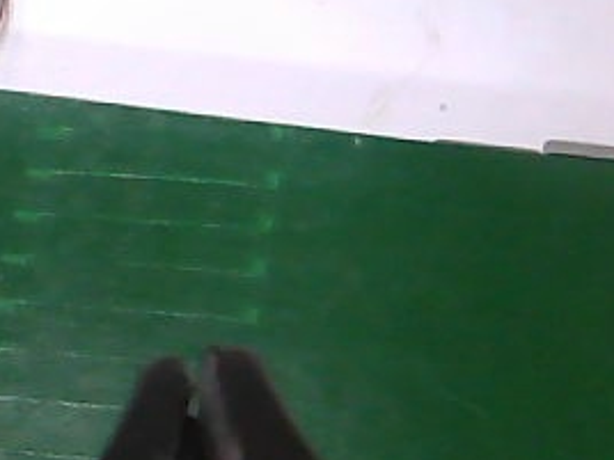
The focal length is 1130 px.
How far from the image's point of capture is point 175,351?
1.060 feet

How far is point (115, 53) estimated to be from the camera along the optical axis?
45.3 cm

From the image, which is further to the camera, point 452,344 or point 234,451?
point 452,344

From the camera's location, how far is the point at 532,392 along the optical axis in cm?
32.1

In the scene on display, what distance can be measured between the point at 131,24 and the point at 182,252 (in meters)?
0.159

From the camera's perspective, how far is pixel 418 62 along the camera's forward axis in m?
0.453

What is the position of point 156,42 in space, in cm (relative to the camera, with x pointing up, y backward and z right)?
(7.7, -45.7, -6.2)

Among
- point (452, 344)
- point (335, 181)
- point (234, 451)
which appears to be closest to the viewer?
point (234, 451)

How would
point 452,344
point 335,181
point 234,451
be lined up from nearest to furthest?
1. point 234,451
2. point 452,344
3. point 335,181

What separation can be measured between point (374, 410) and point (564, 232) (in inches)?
3.12

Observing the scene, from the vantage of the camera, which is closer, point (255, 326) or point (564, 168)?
point (255, 326)

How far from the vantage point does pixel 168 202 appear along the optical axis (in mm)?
344

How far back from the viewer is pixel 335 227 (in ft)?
1.119

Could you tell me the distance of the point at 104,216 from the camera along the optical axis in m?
0.341

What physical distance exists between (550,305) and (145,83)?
0.193 meters

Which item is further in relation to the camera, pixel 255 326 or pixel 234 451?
pixel 255 326

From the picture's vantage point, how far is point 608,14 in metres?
0.466

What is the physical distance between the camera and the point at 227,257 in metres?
0.336

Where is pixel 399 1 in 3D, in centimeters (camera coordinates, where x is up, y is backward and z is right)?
(9.5, -46.8, 3.8)

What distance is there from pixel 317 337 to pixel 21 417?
86 millimetres

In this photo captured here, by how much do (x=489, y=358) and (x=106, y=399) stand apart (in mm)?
107

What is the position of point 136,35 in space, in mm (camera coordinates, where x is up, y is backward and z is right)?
(80, -458, -70)
